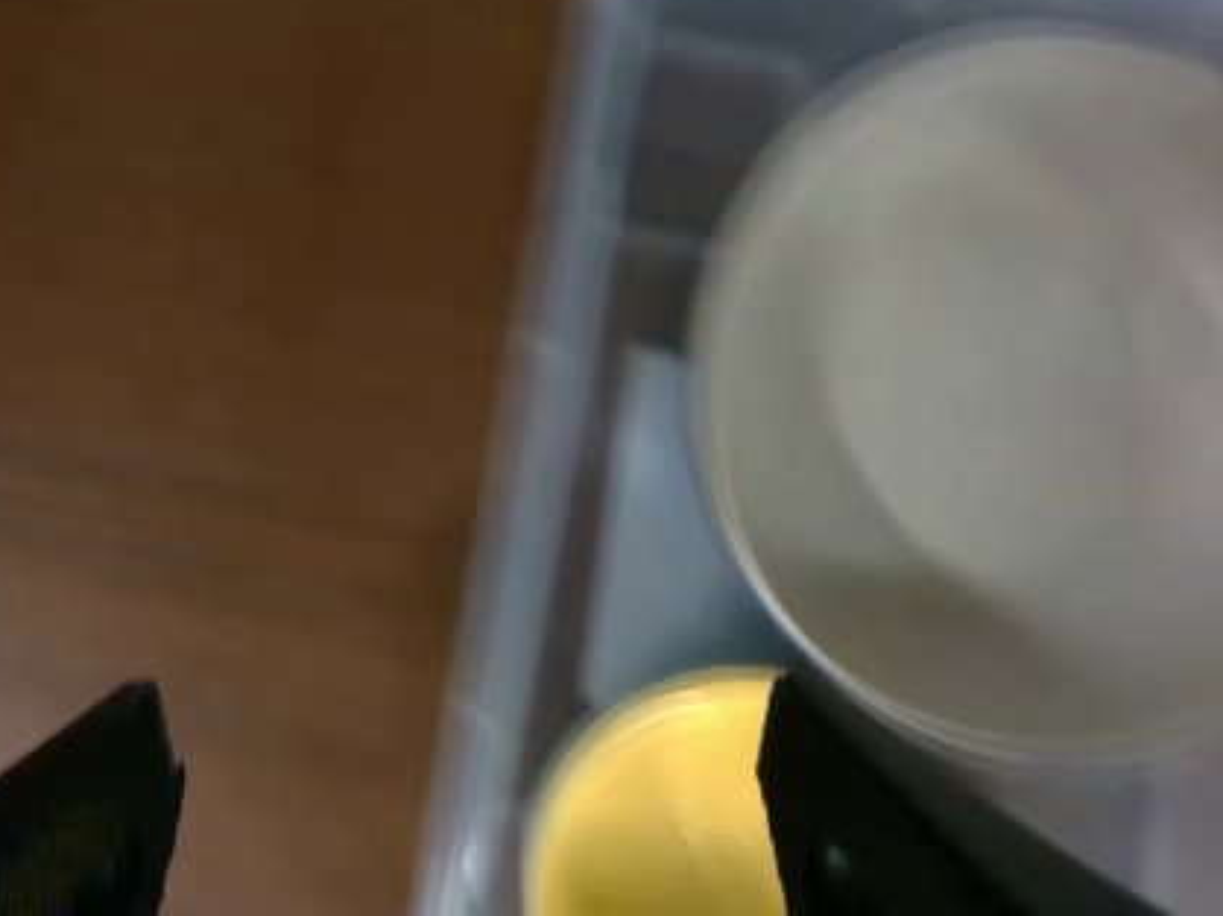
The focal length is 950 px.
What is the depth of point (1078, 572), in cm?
30.0
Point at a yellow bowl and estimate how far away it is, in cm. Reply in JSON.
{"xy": [648, 826], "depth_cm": 32.0}
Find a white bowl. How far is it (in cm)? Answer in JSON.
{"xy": [1051, 329], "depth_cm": 31.4}
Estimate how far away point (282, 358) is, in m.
0.345
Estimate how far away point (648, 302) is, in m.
0.346
